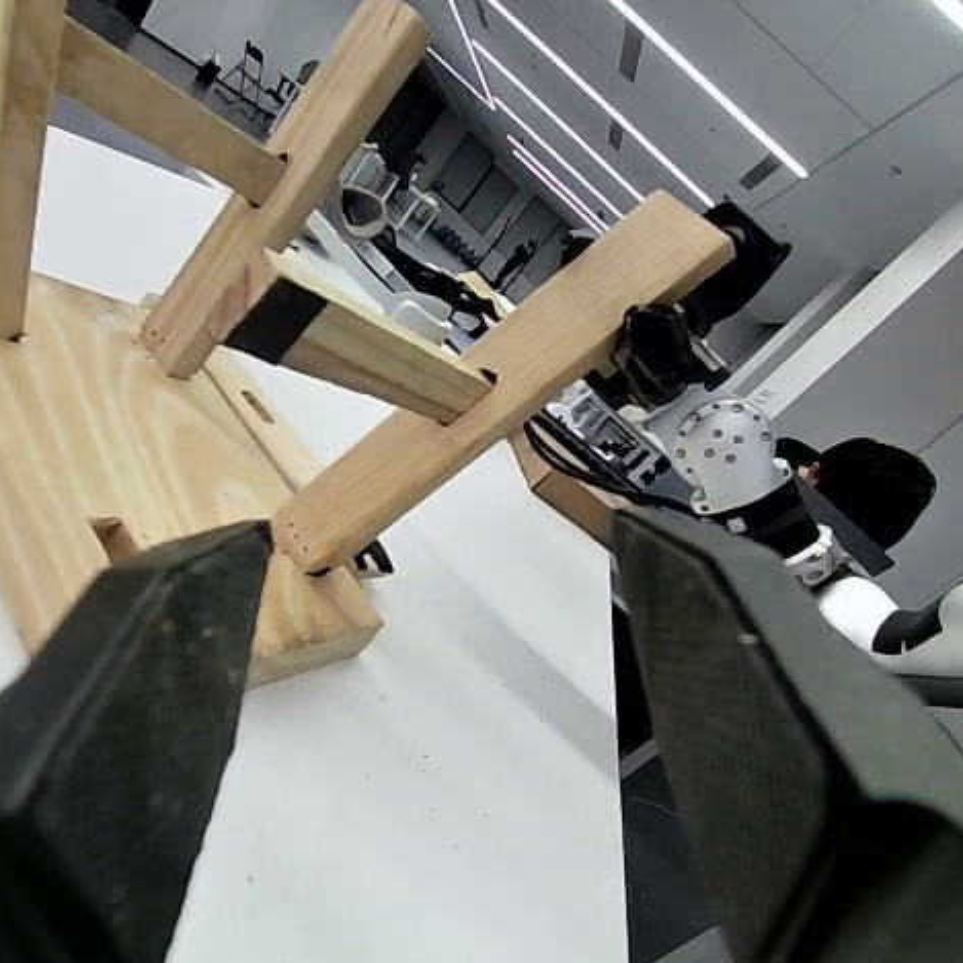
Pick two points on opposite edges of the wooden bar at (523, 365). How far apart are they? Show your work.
True size ≈ 21.8 cm
Edge pixels: (294, 556), (700, 219)
Apparent size = √((700 − 294)² + (556 − 219)²) = 528 px
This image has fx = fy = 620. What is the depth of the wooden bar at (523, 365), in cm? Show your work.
Depth = focal length × true size ÷ apparent size = 620 × 21.8 ÷ 528 = 25.6 cm
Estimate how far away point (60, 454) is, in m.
0.220
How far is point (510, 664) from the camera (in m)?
0.388
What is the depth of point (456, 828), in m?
0.254
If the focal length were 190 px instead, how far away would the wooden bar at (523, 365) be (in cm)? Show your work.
Depth = focal length × true size ÷ apparent size = 190 × 21.8 ÷ 528 = 7.8 cm
